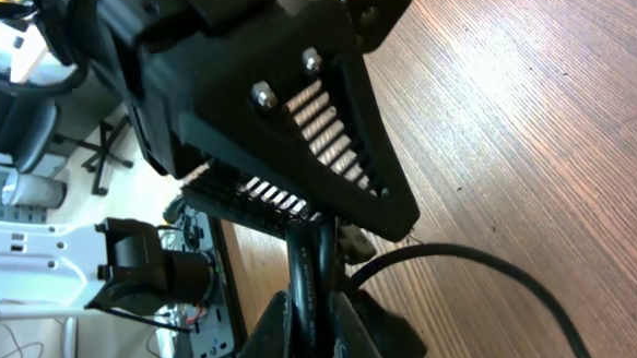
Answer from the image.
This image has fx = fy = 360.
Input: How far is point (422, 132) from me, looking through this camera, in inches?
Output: about 14.2 in
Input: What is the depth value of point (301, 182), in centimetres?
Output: about 10.2 cm
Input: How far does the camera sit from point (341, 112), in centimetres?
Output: about 11.7 cm
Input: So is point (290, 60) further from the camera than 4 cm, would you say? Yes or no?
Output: yes
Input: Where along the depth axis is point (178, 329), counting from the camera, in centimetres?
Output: about 41.7 cm
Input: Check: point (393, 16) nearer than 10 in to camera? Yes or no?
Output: yes
